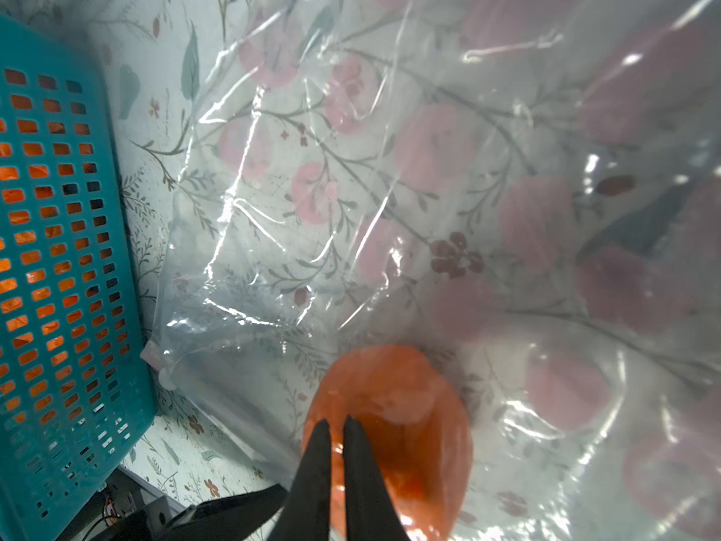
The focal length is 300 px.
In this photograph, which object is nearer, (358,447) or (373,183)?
(358,447)

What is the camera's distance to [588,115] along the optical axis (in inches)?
3.60

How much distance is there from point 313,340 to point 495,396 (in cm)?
8.9

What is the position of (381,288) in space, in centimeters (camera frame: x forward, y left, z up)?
(13.7, -0.9, -0.8)

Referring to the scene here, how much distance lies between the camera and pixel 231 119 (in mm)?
147

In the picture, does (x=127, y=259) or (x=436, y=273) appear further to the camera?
(x=127, y=259)

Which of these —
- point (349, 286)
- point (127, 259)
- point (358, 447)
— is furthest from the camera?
point (127, 259)

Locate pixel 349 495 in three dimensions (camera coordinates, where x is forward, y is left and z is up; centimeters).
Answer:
(6.9, 0.3, -4.8)

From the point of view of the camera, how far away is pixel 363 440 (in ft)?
0.273

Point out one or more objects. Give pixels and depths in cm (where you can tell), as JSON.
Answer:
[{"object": "teal basket", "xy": [15, 328], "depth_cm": 15.6}, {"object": "orange", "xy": [395, 420]}]

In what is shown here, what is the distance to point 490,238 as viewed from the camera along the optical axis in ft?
0.366

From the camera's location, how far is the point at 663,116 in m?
0.085

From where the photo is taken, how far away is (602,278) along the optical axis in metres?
0.101

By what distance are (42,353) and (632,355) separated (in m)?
0.287

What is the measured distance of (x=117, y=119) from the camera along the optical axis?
188 millimetres

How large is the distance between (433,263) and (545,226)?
0.039 m

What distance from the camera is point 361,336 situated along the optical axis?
0.148m

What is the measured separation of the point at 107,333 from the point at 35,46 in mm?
165
